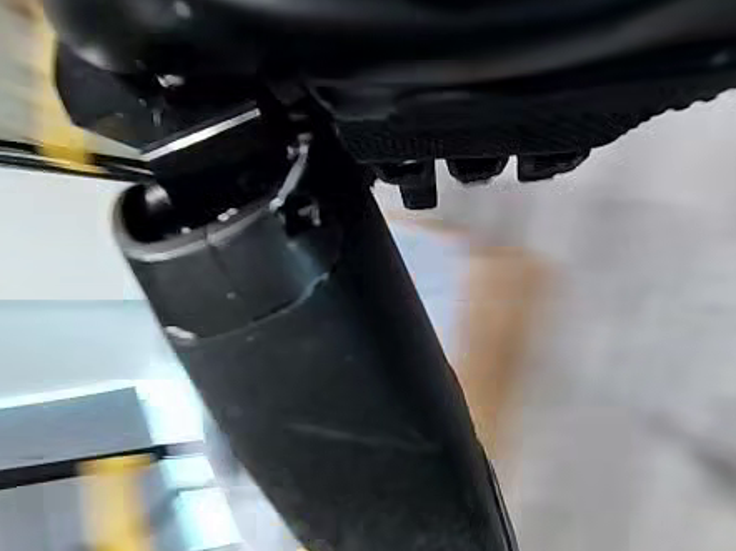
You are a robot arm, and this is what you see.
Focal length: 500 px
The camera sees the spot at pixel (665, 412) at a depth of 64 centimeters.
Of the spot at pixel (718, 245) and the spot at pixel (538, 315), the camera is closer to the spot at pixel (718, 245).
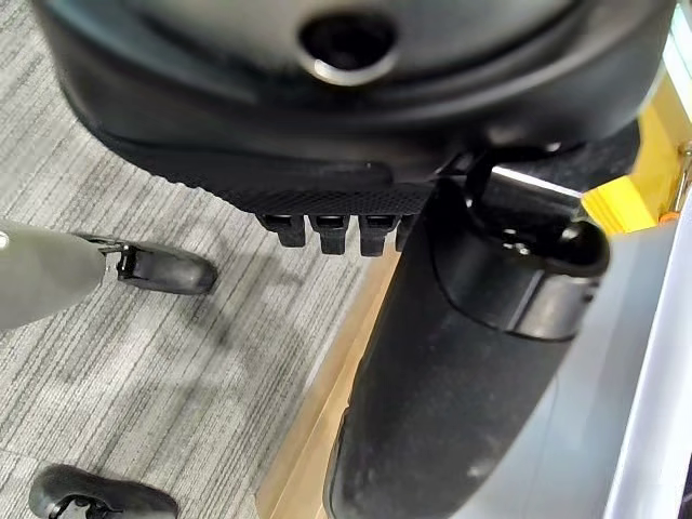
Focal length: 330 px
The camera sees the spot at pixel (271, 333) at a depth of 53 centimeters.
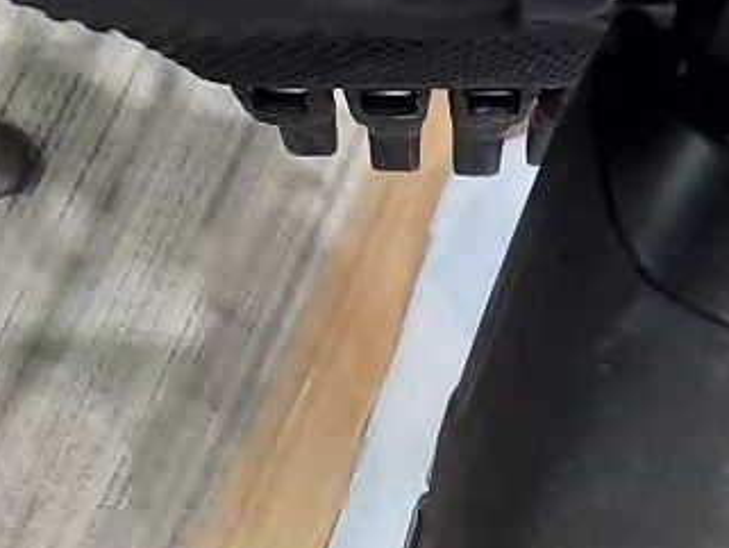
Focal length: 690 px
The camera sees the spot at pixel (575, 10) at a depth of 6 centimeters.
